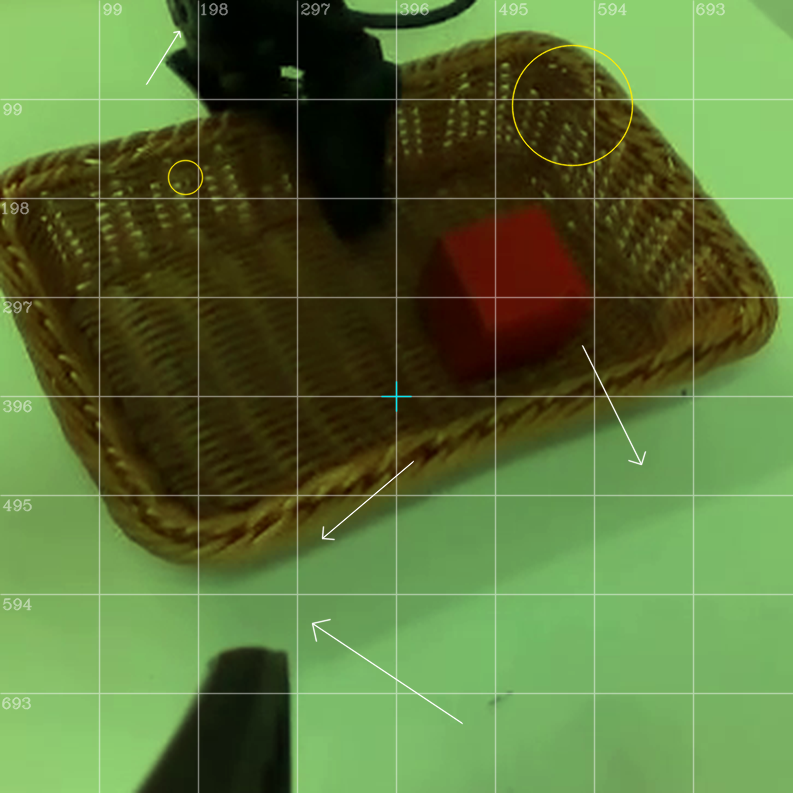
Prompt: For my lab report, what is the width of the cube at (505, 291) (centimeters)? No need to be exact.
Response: 7 cm

